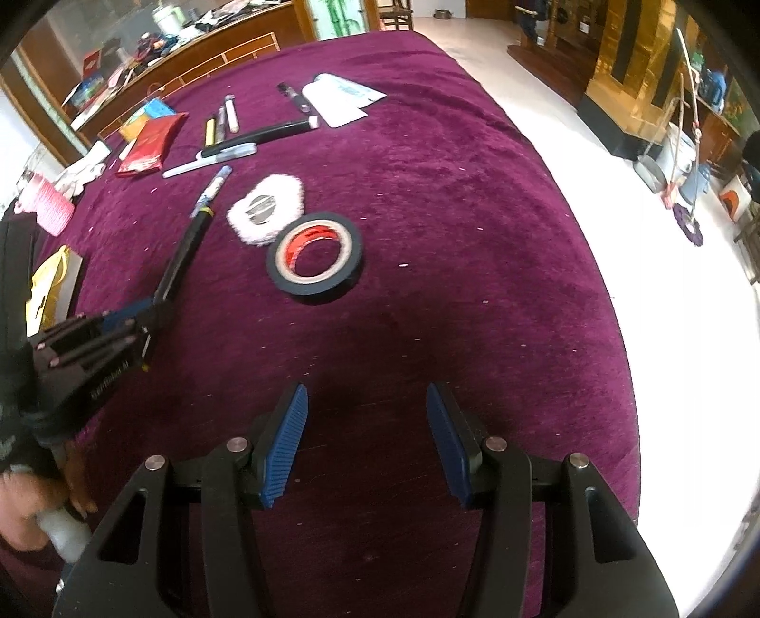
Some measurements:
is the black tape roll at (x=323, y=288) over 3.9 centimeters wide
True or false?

True

